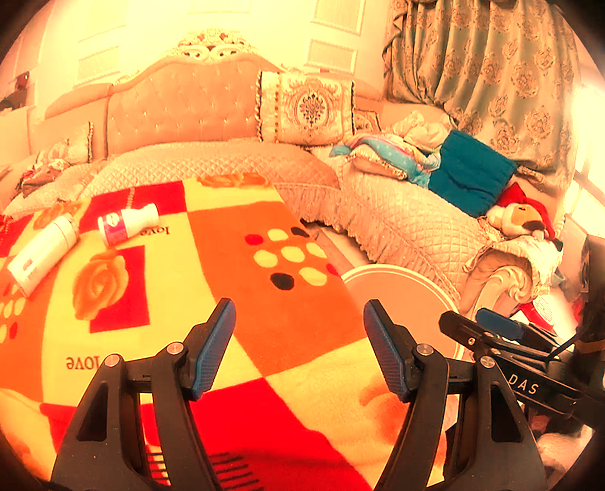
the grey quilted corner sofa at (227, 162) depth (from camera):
1019 mm
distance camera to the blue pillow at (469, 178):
879 mm
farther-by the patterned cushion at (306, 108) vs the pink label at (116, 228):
1042 mm
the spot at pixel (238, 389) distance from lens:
174 mm
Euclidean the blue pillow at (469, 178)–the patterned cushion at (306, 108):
1062 mm
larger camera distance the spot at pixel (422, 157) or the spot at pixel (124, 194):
the spot at pixel (422, 157)
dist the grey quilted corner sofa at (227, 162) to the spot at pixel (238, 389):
1036 mm
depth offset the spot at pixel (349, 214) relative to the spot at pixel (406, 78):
-213 mm
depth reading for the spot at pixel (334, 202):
1256 mm
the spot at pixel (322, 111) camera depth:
1367 mm
